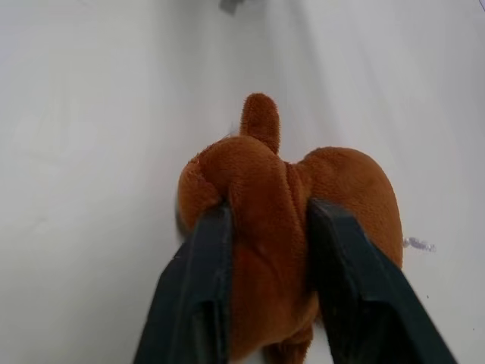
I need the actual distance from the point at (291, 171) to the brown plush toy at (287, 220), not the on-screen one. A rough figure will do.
about 2cm
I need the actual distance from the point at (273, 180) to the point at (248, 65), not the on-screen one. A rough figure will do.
about 12cm
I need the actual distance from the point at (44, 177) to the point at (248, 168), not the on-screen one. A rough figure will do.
about 7cm
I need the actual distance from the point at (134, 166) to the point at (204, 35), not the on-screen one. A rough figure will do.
about 10cm
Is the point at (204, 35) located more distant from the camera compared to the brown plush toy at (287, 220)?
yes
